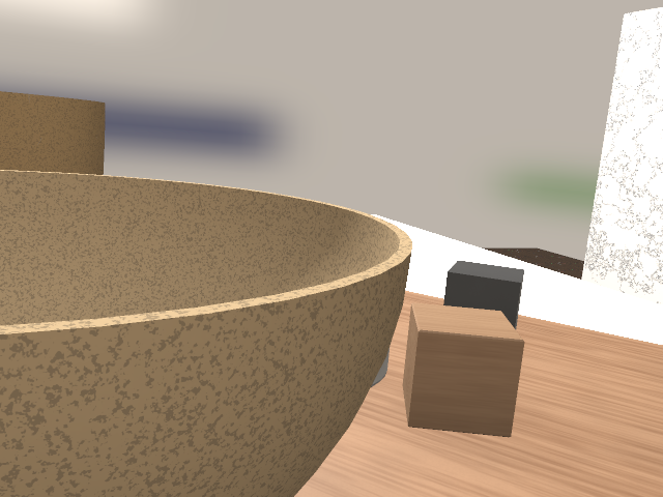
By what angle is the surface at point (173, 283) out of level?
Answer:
63 deg
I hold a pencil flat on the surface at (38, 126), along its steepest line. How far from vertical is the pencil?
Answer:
1 deg
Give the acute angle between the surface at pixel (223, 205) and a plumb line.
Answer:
3 deg
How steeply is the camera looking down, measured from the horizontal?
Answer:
11 deg
